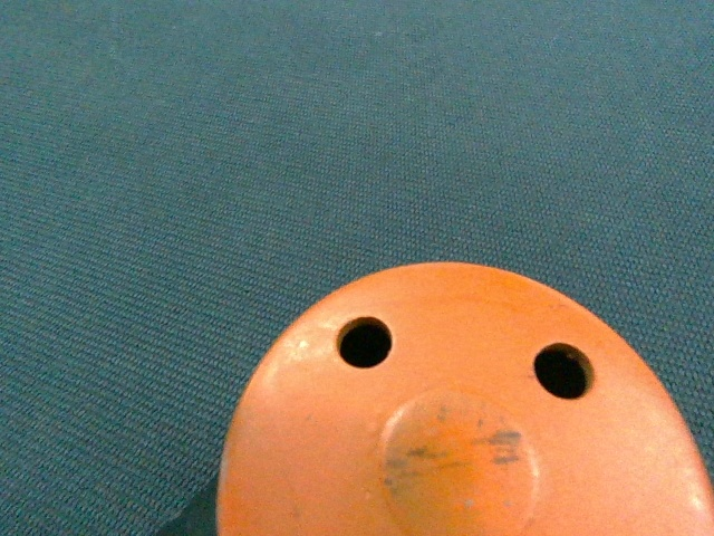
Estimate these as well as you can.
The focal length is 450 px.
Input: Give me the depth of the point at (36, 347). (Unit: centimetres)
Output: ~14.9 centimetres.
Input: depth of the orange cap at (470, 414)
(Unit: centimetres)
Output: ~6.6 centimetres.
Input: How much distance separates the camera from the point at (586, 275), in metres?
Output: ~0.147 metres.
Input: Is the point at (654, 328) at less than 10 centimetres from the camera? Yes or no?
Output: No.
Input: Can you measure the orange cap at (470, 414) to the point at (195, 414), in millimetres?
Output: ~95 millimetres.
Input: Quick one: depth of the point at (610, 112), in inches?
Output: ~7.5 inches.
